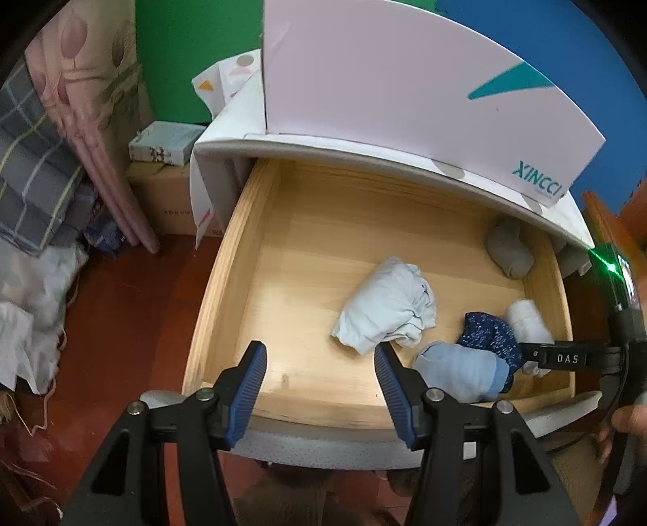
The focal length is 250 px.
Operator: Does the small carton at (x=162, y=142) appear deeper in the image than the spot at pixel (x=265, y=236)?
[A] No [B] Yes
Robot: [B] Yes
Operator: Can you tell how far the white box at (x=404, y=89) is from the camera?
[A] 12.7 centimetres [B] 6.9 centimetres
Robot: [A] 12.7 centimetres
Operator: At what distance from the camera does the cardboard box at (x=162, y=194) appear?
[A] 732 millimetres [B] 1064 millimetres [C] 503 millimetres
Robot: [C] 503 millimetres
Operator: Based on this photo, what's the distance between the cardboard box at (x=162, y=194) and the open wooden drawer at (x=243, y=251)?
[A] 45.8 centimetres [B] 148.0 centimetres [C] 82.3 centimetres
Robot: [A] 45.8 centimetres
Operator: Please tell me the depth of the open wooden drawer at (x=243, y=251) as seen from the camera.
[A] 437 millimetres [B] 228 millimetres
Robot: [B] 228 millimetres
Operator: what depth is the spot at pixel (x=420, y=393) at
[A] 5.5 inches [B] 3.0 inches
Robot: [B] 3.0 inches
